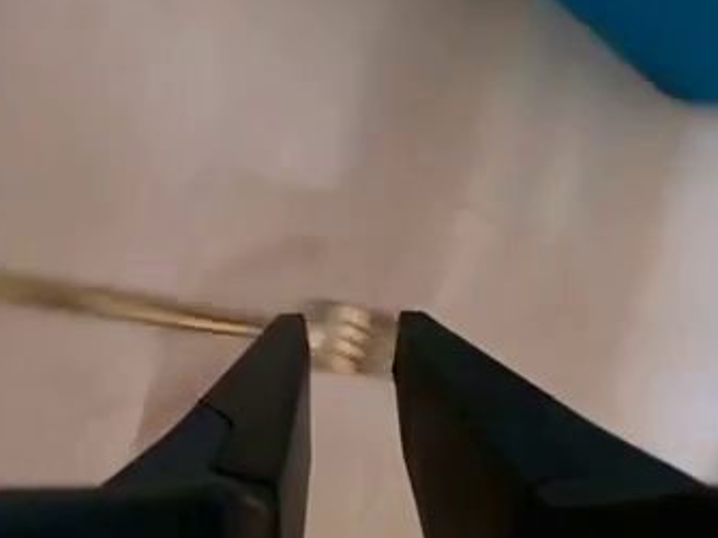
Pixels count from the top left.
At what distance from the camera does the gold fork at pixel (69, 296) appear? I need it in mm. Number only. 212
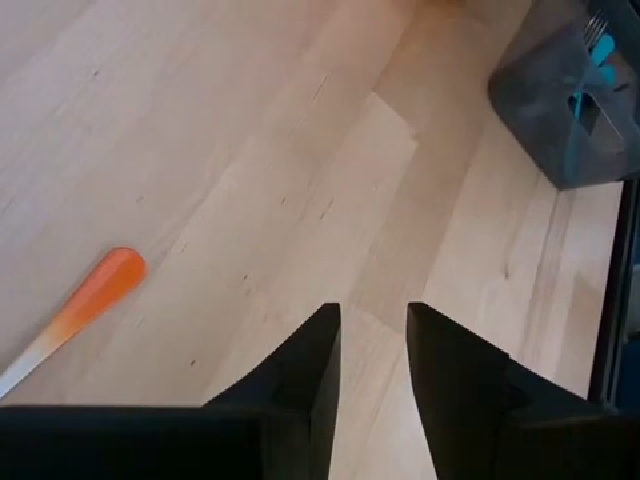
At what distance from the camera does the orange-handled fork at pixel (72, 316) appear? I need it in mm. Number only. 176
